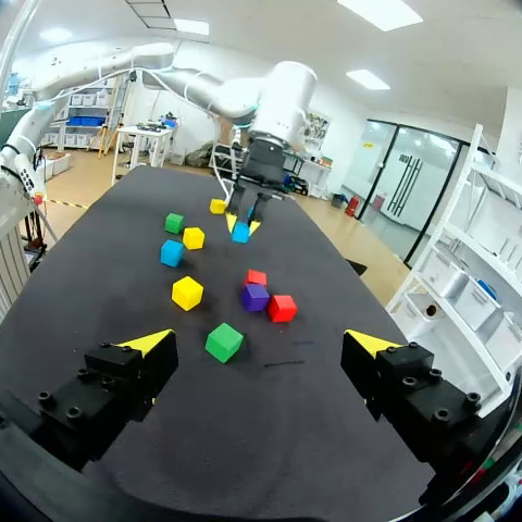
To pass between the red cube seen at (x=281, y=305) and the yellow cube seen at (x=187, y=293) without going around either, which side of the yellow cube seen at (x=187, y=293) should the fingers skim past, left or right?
right
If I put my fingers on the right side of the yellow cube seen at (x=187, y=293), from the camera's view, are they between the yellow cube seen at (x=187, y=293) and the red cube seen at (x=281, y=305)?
yes
